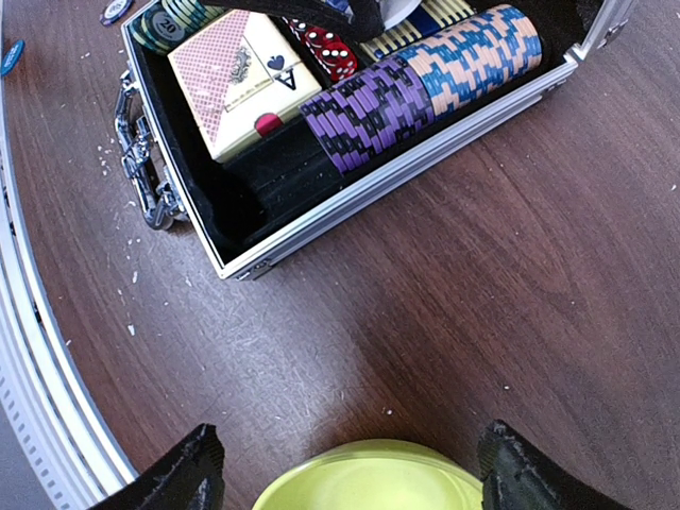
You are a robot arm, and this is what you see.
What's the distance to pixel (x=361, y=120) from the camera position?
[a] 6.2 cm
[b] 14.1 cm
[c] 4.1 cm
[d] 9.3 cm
b

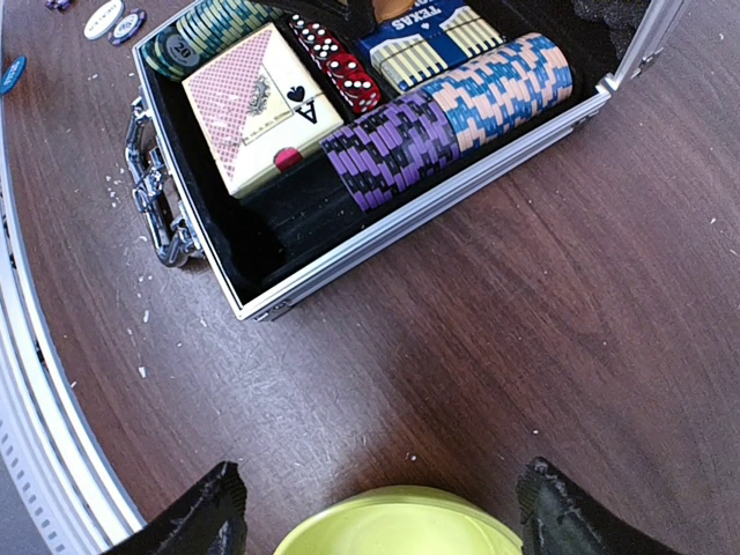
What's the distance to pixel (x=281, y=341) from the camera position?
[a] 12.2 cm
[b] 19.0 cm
b

